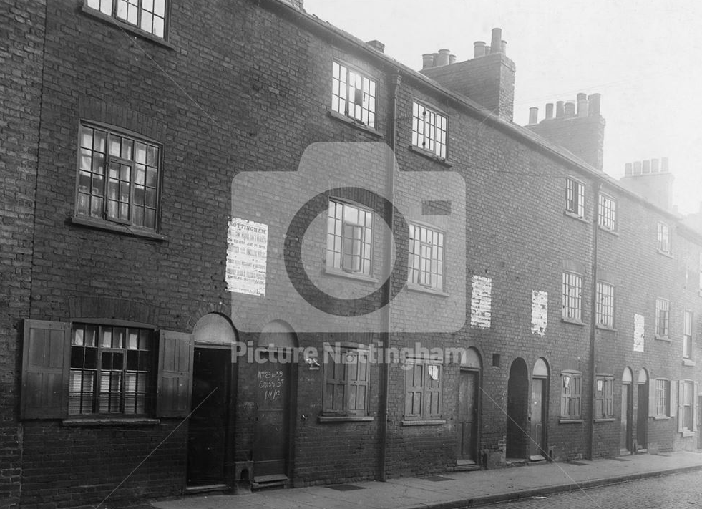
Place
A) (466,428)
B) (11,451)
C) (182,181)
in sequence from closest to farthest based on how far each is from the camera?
(11,451), (182,181), (466,428)

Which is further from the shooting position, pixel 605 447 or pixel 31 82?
pixel 605 447

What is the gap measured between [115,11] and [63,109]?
1720 millimetres

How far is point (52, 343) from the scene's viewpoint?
400 inches

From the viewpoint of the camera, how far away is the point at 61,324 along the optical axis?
1028 centimetres

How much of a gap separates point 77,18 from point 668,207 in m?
28.6

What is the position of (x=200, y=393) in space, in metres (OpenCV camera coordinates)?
(-2.37, 2.18, 12.54)

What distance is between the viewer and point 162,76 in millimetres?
11699

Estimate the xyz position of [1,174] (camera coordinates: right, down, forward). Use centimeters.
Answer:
(-426, -98, 973)

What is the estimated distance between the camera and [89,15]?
10659 millimetres

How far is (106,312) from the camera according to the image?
1082 cm

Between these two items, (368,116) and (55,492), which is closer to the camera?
(55,492)

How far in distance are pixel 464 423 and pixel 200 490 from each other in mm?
8037

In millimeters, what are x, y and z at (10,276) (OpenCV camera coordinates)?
(-4175, 272, 9799)

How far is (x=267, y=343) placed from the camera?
13407 millimetres

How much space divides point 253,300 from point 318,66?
4.48 meters

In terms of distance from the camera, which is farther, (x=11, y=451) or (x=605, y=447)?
(x=605, y=447)

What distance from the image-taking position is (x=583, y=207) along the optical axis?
77.2 feet

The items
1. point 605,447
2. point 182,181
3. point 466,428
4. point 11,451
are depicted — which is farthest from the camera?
point 605,447

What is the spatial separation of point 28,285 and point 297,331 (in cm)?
509

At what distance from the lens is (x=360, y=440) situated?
15096mm

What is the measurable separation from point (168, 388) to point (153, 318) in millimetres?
1065

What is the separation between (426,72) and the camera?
2384 cm
